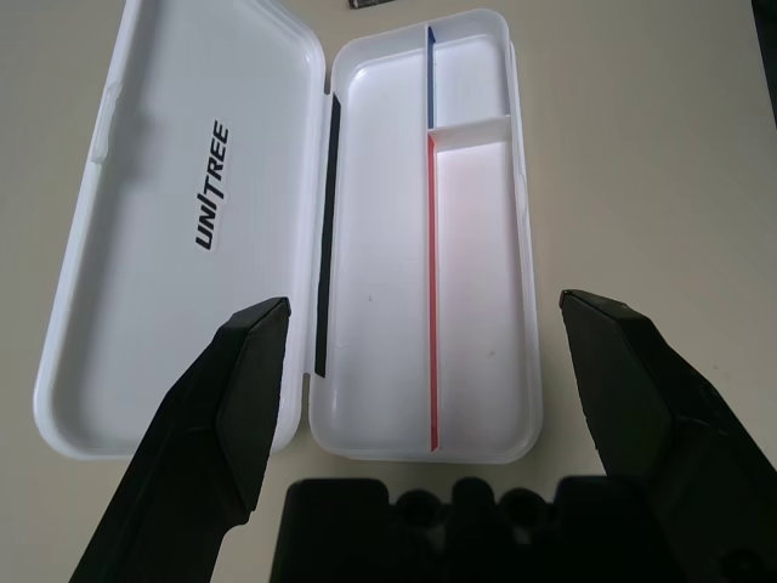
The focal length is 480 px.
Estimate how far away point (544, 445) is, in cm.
16.4
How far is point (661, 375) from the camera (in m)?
0.079
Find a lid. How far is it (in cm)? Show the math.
Pixel: (196, 224)
Endpoints: (75, 214), (313, 248)
Apparent size = √((313 - 75)² + (248 - 214)²) = 240 px
Actual size ≈ 8.6 cm
Depth = focal length · actual size / apparent size = 480 · 8.6 / 240 = 17.2 cm
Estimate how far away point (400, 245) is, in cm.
19.9
